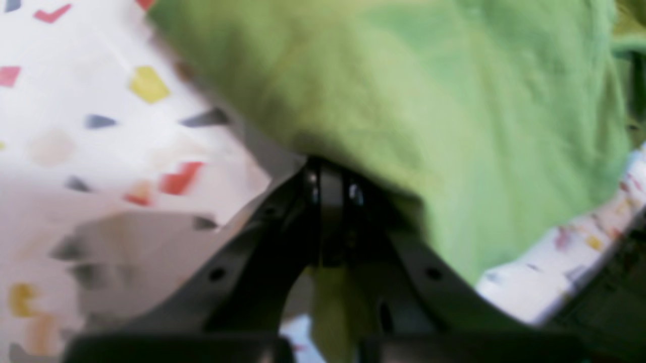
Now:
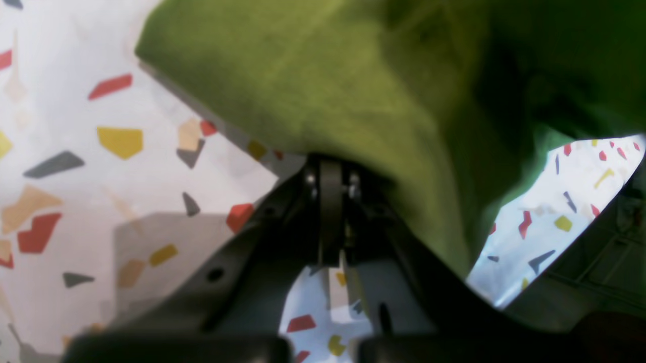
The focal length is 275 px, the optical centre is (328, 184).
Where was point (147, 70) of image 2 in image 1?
moved
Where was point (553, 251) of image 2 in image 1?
[582, 265]
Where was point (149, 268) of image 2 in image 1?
hidden
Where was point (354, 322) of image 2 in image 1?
hidden
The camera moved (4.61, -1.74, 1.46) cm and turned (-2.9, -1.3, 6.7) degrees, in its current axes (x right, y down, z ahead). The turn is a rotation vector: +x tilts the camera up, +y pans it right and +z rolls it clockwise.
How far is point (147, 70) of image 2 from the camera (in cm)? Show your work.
Same point in image 1: it moved, so can't triangulate
Estimated depth ≈ 9.1 cm
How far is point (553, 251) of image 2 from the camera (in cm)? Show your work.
Same point in image 1: (582, 265)
Lens distortion: small
Corrected for the turn = (582, 265) rotated by (2.9, 1.3, -6.7) degrees = (598, 221)
Parallax in x = 598 - 553 = 45 px
Pixels from centre = 598 - 328 = 270 px
Depth = (focal length × move right - pixels from centre × move ahead) / parallax = (275 × 4.61 - 270 × 1.46) / 45 = (1267.75 - 394.2) / 45 = 873.55 / 45 = 19.4 cm
